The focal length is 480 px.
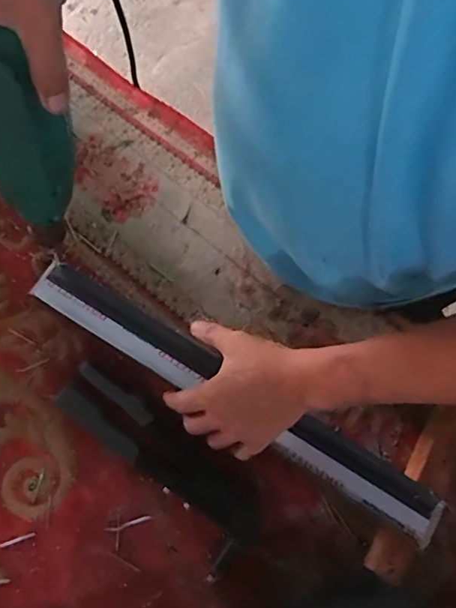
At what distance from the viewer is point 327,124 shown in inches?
11.66

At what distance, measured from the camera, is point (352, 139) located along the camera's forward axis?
0.289 metres

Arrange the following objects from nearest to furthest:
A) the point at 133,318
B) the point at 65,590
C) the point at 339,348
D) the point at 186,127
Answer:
1. the point at 339,348
2. the point at 65,590
3. the point at 133,318
4. the point at 186,127

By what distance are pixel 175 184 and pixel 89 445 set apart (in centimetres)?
32.4

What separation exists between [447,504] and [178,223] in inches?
16.60

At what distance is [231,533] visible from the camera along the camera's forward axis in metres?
0.484

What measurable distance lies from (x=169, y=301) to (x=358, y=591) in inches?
14.03

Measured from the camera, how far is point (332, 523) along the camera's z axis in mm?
499

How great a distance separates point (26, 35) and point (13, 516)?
0.431m

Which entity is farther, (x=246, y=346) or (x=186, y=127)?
(x=186, y=127)

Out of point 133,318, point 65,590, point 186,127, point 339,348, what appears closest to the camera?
point 339,348

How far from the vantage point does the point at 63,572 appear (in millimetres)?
459

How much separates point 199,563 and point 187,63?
164.5 cm

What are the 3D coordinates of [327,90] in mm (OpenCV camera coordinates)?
(55, -118, 279)

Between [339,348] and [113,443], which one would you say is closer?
[339,348]

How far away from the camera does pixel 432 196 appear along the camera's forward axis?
28.3cm

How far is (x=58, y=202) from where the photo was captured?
41.5 cm

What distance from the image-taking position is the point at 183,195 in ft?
1.952

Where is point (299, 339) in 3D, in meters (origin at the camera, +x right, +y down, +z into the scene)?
(0.082, 0.042, 0.561)

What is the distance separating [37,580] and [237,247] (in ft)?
1.342

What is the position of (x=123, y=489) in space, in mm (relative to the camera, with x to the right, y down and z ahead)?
(-109, 193, 490)

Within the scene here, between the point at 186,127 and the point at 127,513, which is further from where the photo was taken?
the point at 186,127

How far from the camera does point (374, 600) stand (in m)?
0.450
